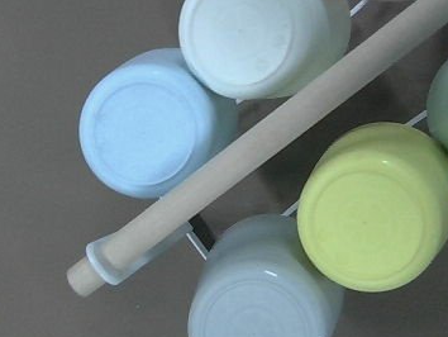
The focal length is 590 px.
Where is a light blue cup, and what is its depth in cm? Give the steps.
Location: (153, 124)
Edge pixels: (93, 169), (199, 83)
Span in pixels = √((199 − 93)² + (169 − 83)²) = 136 px
Real span ≈ 5.8 cm
Depth = focal length × real span ÷ span in pixels = 590 × 5.8 ÷ 136 = 25.2 cm
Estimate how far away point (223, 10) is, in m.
0.24
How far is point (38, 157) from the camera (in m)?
0.42
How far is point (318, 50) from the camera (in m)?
0.25
